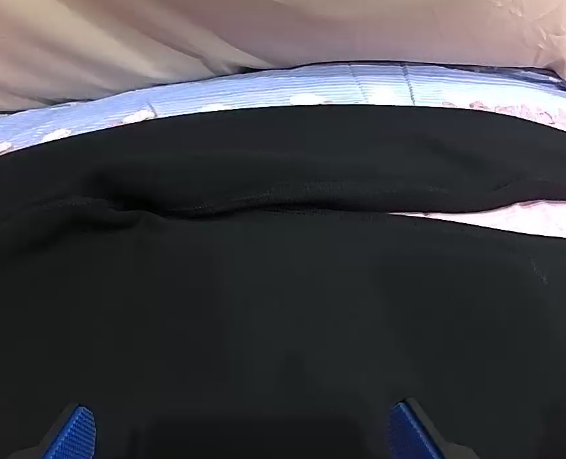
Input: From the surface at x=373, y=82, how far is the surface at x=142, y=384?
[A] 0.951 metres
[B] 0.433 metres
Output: B
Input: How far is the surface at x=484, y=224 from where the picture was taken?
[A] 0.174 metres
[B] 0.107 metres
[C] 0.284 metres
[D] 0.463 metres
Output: C
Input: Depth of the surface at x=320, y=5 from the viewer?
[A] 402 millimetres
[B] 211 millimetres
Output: A
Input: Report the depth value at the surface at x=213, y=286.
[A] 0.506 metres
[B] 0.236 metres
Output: B
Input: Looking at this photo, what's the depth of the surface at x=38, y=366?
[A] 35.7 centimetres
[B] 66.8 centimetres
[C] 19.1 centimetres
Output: C
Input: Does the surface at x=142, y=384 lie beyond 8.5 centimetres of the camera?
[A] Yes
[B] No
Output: A
